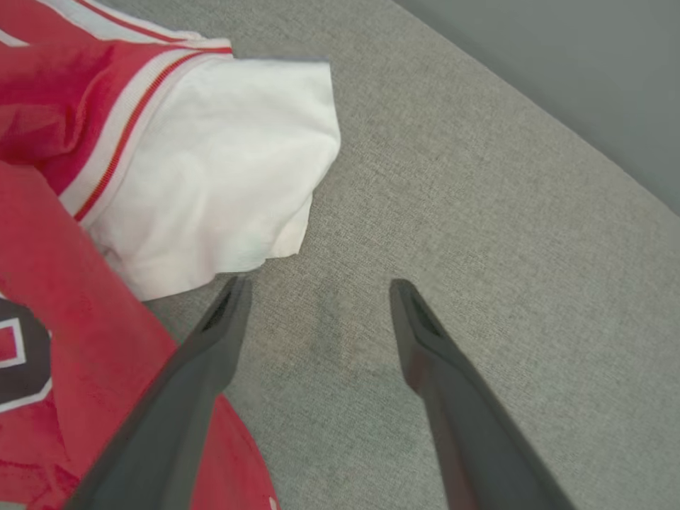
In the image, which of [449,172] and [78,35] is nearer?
[78,35]

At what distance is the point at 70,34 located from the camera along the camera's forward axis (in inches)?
5.82

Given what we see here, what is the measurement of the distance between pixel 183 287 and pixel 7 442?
10.1 centimetres

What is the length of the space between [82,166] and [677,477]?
386mm

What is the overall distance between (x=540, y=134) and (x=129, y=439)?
0.859ft

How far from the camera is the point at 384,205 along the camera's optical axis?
0.628 feet

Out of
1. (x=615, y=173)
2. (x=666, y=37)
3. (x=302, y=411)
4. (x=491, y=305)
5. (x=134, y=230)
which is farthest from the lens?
(x=666, y=37)

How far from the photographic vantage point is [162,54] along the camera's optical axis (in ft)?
0.444

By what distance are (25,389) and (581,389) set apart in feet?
0.939

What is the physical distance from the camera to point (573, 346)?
8.46 inches

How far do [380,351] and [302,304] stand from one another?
4.8cm

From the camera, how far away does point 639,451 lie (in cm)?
22.4

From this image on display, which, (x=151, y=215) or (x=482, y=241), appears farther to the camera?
(x=482, y=241)

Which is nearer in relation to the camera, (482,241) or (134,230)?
(134,230)

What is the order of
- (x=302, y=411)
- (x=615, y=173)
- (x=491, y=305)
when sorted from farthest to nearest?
1. (x=615, y=173)
2. (x=491, y=305)
3. (x=302, y=411)

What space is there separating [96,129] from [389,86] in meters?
0.153

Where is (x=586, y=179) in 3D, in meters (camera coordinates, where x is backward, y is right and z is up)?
(-0.236, 0.157, 0.048)

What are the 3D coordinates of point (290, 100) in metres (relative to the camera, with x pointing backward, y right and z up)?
(-0.149, -0.021, 0.067)

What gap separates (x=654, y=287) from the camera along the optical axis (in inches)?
9.40

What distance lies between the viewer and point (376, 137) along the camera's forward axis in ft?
0.641

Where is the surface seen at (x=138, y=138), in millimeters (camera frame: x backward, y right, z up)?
(-137, -84, 49)

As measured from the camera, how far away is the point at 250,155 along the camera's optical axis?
0.501 feet

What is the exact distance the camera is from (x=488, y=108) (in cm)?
22.2
